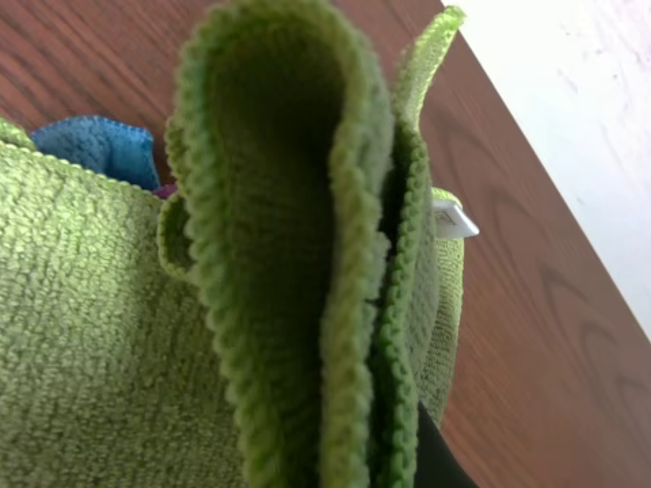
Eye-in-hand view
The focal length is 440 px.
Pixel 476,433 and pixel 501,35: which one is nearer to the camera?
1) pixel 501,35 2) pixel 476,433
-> 2
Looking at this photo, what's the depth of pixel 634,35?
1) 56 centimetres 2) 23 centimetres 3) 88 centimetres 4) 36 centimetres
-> 4
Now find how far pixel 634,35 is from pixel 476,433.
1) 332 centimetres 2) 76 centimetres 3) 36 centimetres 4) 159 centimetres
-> 3
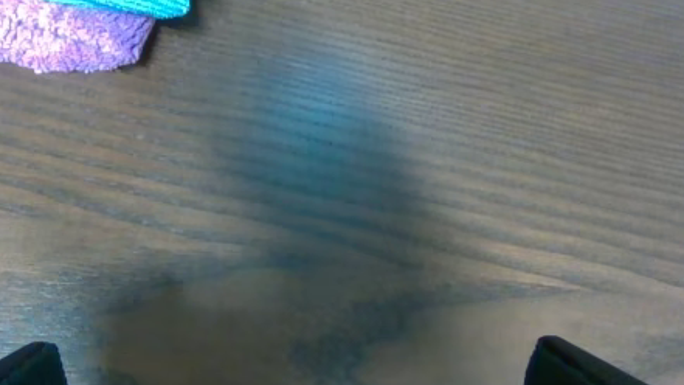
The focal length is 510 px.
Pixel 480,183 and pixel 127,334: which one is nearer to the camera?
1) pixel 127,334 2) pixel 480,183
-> 1
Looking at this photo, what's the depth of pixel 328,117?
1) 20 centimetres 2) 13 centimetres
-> 1
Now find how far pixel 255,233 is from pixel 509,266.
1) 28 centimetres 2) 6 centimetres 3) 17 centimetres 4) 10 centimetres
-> 4
